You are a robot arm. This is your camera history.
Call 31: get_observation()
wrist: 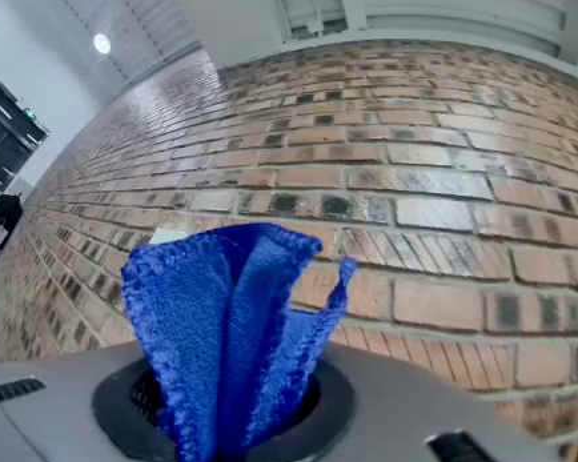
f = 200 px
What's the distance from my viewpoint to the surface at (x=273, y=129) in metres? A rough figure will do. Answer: About 0.45 meters from the camera.
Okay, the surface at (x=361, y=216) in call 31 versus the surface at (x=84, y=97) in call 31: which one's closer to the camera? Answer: The surface at (x=361, y=216) in call 31, I think.
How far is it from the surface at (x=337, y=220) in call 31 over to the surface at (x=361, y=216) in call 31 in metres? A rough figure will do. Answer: My estimate is 0.03 meters.
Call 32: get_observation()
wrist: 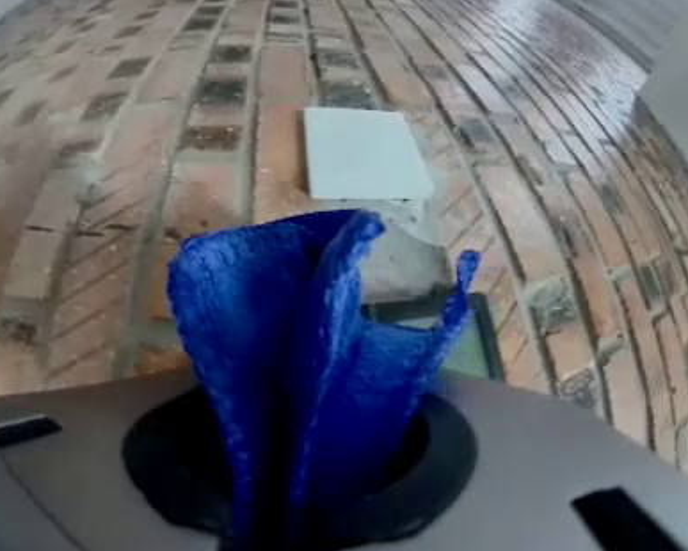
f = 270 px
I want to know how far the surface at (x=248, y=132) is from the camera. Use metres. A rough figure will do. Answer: Roughly 0.18 meters from the viewpoint.
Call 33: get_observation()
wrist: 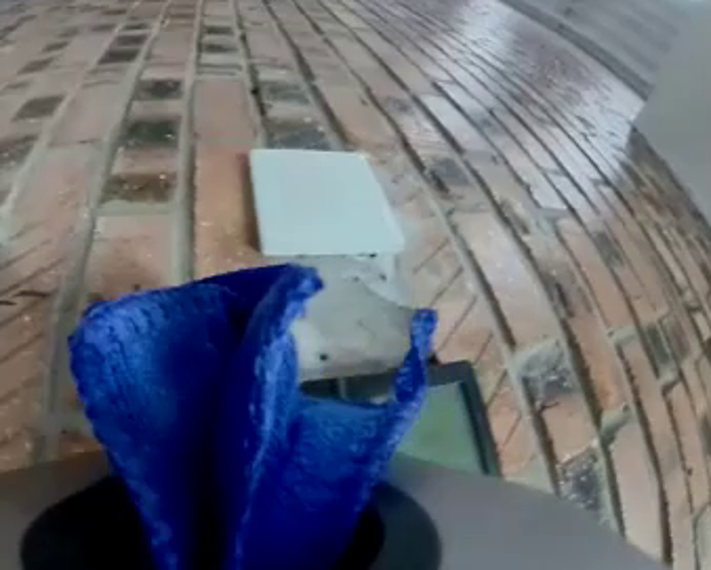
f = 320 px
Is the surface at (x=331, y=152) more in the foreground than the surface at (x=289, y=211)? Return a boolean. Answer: False
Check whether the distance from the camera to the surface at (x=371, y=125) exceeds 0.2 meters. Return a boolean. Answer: True
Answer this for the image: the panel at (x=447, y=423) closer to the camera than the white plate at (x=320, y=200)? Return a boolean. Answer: True
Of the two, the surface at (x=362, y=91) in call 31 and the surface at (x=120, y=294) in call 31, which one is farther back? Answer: It would be the surface at (x=362, y=91) in call 31.
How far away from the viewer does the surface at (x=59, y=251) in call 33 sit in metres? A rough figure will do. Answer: 0.12 meters, roughly.
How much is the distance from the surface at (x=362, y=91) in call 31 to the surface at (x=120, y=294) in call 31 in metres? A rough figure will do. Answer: My estimate is 0.73 meters.
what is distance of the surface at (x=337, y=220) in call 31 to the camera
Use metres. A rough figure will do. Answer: 0.29 meters.
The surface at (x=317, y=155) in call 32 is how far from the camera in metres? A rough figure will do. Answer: I'd estimate 0.17 meters.
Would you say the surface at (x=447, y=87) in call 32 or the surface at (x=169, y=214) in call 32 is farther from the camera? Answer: That would be the surface at (x=447, y=87) in call 32.
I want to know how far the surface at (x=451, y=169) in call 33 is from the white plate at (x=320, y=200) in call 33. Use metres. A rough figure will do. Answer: Just about 0.15 meters.
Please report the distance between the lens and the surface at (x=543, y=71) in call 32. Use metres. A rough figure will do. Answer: Roughly 0.34 meters from the viewpoint.
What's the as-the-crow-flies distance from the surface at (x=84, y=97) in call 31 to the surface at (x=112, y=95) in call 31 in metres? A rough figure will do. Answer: Around 0.64 meters.
